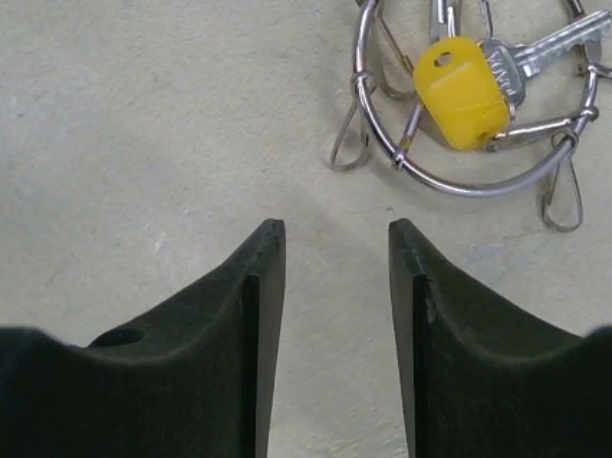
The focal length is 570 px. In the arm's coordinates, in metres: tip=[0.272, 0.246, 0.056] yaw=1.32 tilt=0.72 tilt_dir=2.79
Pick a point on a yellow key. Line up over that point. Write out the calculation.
Yellow key: pixel (461, 91)
Going straight down, the gripper lands at: (326, 192)
Error right in the picture ~ 0.040 m
Error up in the picture ~ 0.035 m
Picture right, in the arm's axes = (cos(yaw), sin(yaw)) = (cos(1.32), sin(1.32)) = (0.248, 0.969)
Picture up, in the arm's axes = (-sin(yaw), cos(yaw)) = (-0.969, 0.248)
Move = error right * picture right + error up * picture up = 0.040 * (0.248, 0.969) + 0.035 * (-0.969, 0.248) = (-0.024, 0.047) m
Target = tip + move = (0.272, 0.246) + (-0.024, 0.047) = (0.248, 0.293) m
Length of the move = sqrt((-0.024)**2 + 0.047**2) = 0.053 m
Lined up before moving (within 0.02 m)? 0.053 >= 0.02, so no
